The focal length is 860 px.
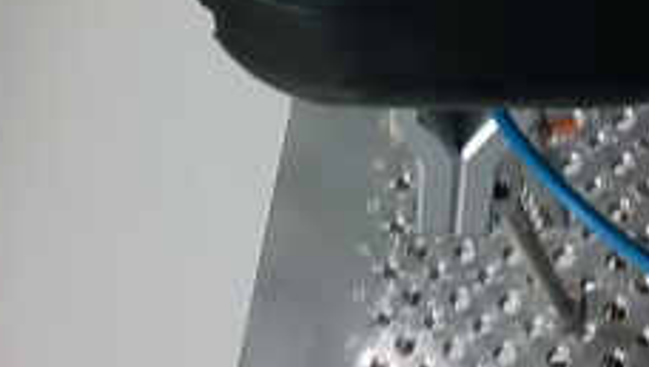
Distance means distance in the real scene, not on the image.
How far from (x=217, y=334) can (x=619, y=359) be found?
0.178 m

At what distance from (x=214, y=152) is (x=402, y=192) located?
11.0 cm

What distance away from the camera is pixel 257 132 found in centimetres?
42.7

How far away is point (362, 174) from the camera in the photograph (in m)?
0.380

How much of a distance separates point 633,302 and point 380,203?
112 millimetres

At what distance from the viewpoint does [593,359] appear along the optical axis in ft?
1.032

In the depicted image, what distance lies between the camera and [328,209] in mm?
380

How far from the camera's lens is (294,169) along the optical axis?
39.5 cm

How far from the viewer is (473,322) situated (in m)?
0.337

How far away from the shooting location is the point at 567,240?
0.335 meters

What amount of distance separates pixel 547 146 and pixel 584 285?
0.197 ft

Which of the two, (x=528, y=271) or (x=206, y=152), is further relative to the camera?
(x=206, y=152)

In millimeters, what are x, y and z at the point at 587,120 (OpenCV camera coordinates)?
(108, -26, 350)

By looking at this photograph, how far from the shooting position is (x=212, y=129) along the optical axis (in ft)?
1.434

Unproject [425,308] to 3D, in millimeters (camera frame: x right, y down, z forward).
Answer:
(41, 50, 346)

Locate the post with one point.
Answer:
[542,263]
